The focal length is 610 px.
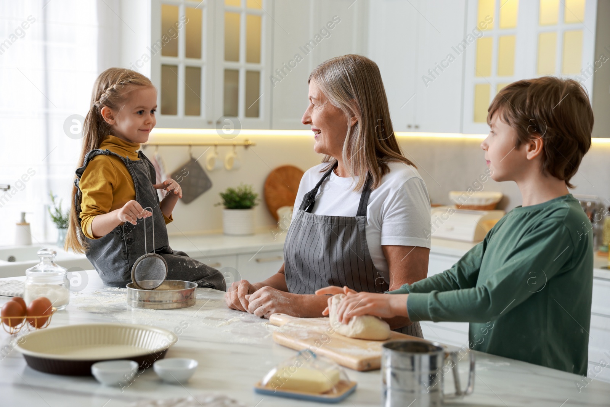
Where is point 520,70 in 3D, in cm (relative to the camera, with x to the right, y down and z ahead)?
(104, -64, 294)

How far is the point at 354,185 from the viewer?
1.60m

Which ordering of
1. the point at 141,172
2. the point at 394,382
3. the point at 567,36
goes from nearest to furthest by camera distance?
the point at 394,382 < the point at 141,172 < the point at 567,36

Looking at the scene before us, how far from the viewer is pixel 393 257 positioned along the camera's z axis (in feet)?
4.89

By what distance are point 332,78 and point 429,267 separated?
1.68 m

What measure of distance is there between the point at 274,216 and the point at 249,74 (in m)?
0.87

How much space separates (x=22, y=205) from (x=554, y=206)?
2524mm

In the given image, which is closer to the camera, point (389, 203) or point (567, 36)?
point (389, 203)

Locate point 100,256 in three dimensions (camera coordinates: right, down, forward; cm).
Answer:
(-57, 15, 168)

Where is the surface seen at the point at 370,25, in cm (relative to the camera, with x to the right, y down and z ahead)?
(39, -104, 355)

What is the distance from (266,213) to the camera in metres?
3.62

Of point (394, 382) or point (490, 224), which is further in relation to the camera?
point (490, 224)

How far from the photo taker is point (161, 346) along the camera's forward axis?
1038mm

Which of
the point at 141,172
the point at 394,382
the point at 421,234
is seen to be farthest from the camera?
the point at 141,172

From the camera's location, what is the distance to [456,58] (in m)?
3.16

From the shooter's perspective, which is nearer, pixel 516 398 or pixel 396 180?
pixel 516 398

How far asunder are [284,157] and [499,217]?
1.30 m

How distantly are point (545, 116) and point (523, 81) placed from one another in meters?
0.11

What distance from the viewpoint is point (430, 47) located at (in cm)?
326

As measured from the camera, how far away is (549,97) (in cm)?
117

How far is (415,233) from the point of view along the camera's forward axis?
1.48 metres

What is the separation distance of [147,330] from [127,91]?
3.02 ft

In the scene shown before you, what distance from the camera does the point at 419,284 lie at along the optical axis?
128cm
